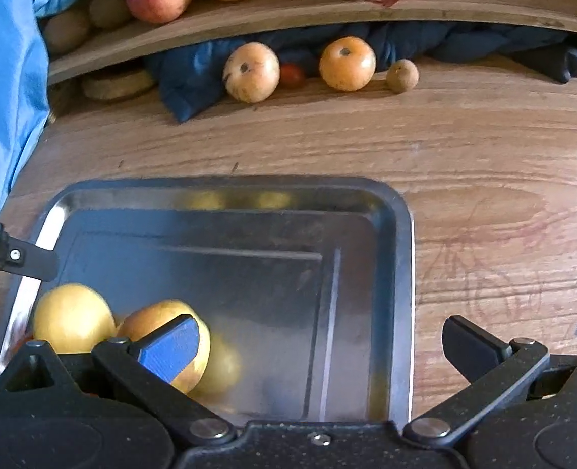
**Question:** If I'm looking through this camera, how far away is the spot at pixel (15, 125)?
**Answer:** Somewhere near 30.8 cm.

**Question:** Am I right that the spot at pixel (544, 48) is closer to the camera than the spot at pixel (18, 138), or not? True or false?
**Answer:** true

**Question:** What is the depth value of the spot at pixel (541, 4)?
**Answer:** 23.8 cm.

